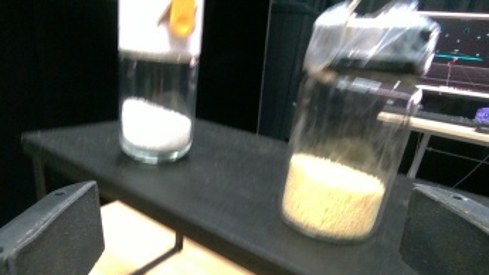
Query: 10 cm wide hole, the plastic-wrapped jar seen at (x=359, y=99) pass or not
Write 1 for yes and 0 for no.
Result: 1
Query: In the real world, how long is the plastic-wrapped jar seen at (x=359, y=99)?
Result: close to 10.3 cm
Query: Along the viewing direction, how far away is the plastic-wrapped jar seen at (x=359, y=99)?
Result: The camera is 13.9 cm from the plastic-wrapped jar seen at (x=359, y=99).
